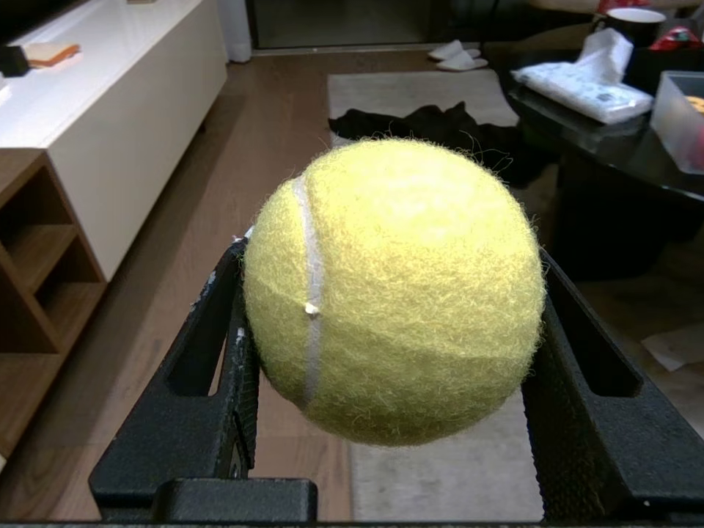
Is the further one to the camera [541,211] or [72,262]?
[541,211]

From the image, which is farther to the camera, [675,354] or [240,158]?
[240,158]

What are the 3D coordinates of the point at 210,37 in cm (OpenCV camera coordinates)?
(-45.9, -73.2, 154.3)

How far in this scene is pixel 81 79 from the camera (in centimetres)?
93.2

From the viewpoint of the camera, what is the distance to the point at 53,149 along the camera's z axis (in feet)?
2.491

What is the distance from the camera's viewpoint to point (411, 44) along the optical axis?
92.74 inches

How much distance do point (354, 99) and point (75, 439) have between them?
149.9cm

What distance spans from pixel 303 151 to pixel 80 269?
0.842 m

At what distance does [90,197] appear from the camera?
86.9 cm

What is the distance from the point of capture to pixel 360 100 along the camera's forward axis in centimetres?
185.7

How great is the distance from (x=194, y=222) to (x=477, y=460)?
0.897 m

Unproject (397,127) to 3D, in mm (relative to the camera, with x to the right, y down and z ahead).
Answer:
(135, -424, 1504)

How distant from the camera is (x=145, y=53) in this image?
1079 mm

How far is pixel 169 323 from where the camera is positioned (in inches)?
39.15

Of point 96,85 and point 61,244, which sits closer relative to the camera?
point 61,244

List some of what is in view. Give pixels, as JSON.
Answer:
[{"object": "tennis ball", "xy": [393, 293]}]

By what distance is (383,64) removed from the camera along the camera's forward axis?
216.0 cm

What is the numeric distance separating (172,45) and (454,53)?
1.372m
